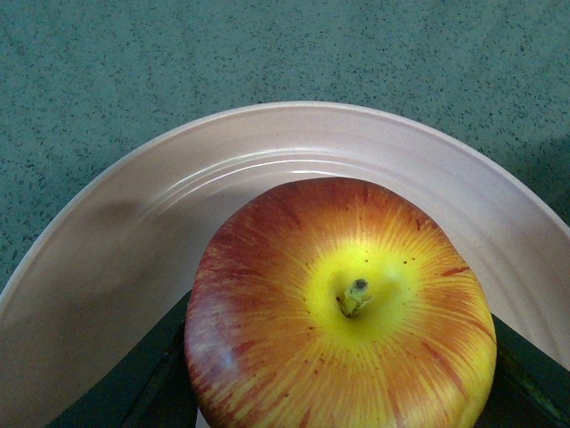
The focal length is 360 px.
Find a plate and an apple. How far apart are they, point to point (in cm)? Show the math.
Plate: at (113, 260), depth: about 12.4 cm
Apple: at (339, 312), depth: about 7.0 cm
Gap in the image plane: about 7.1 cm
Depth gap = 12.4 - 7.0 = 5.4 cm
Straight-line distance = sqrt(gap in the image plane^2 + depth gap^2) = sqrt(7.1^2 + 5.4^2) = 8.9 cm
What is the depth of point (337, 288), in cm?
7.3
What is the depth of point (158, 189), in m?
0.13
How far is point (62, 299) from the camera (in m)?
0.11
